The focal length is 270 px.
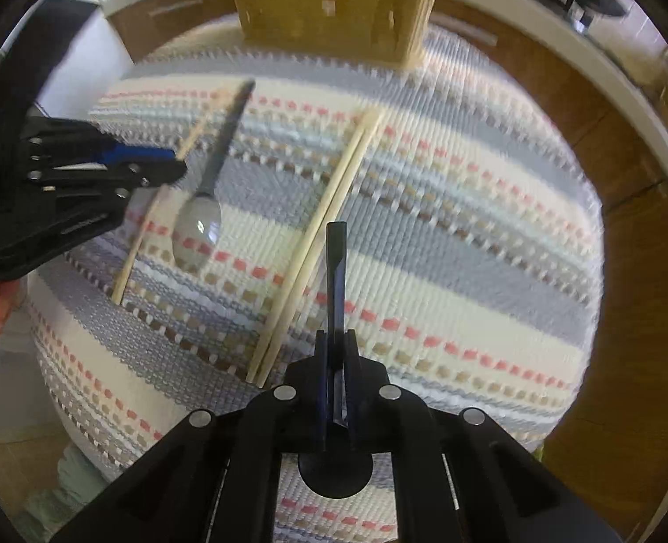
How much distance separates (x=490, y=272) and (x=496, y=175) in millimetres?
77

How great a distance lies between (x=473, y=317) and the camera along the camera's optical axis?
0.141 meters

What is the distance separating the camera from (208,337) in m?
0.136

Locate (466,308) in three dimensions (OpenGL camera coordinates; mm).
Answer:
(76, -21, -142)

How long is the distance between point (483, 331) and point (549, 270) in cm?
7.7

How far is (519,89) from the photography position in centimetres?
19.4

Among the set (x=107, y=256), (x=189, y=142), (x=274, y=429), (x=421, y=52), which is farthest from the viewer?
(x=421, y=52)

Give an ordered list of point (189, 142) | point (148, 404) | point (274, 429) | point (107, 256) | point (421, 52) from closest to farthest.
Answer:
1. point (274, 429)
2. point (148, 404)
3. point (107, 256)
4. point (189, 142)
5. point (421, 52)

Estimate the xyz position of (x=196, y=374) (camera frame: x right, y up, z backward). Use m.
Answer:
(-0.077, -0.057, -0.131)

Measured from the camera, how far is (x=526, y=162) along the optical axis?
0.553 ft

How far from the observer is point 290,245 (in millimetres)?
149

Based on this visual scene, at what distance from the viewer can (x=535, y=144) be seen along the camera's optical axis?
0.174 metres

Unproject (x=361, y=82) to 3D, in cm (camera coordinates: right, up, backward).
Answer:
(2.2, 15.5, -18.2)

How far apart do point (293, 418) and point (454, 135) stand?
0.671 feet

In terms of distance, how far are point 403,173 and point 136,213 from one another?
18.7 cm

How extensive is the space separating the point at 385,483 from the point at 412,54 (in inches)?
12.11

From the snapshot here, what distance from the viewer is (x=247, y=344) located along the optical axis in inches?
5.34

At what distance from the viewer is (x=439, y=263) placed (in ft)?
0.487

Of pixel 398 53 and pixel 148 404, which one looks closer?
pixel 148 404

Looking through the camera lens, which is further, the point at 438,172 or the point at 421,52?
the point at 421,52

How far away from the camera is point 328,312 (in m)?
0.135

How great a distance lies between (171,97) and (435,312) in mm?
284

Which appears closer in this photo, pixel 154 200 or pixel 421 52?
pixel 154 200
